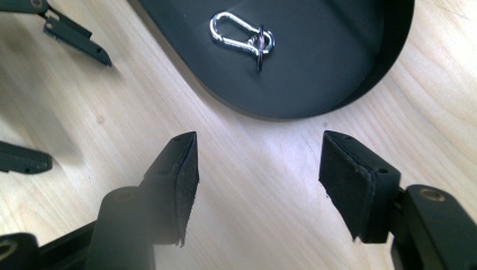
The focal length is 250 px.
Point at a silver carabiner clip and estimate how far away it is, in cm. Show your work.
Position in the image: (253, 46)
Edges: (215, 15), (268, 53)
Size in pixels = √((268 - 215)² + (53 - 15)²) = 65 px
Physical size ≈ 4.7 cm
Depth = focal length · physical size / size in pixels = 250 · 4.7 / 65 = 18.1 cm
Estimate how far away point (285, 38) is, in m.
0.18
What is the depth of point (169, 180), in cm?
6.9
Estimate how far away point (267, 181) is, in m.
0.18
